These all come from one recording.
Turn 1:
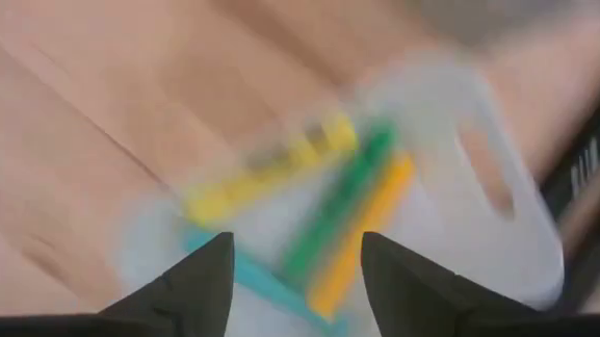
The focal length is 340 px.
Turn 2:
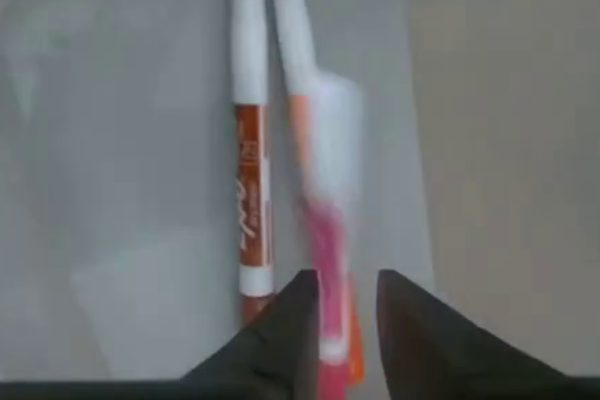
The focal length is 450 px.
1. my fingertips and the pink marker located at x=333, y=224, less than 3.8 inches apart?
Yes
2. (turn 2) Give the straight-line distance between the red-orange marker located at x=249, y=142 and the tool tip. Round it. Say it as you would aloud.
Two inches
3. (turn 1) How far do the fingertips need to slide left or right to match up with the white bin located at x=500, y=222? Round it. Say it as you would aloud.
Right by seven inches
